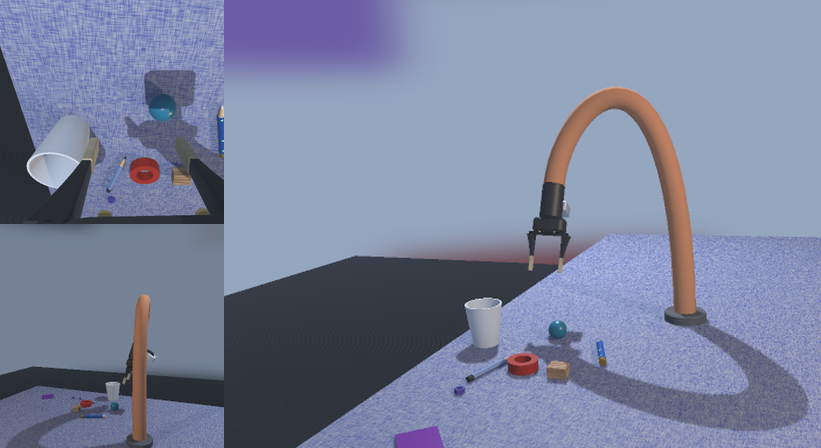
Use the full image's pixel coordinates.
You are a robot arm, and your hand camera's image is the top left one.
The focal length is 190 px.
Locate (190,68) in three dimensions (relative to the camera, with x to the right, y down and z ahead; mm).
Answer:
(104, -58, 247)

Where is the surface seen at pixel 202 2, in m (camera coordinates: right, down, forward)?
(0.099, -0.120, 0.201)

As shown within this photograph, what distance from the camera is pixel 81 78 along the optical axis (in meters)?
0.27

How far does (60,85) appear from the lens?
28.4 cm

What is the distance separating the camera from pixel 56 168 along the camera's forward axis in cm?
30.2

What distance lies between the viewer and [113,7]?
0.704 feet

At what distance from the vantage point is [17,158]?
190.4 centimetres

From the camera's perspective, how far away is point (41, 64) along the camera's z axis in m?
0.27

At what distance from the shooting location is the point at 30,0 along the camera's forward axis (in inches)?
8.66

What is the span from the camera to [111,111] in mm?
303

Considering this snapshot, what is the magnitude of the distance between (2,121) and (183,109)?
1659 mm

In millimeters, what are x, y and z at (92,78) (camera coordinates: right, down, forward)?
(-27, -47, 271)

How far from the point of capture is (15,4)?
0.737 ft

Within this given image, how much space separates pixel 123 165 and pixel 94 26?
24.8 cm

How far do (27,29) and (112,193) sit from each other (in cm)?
36.3
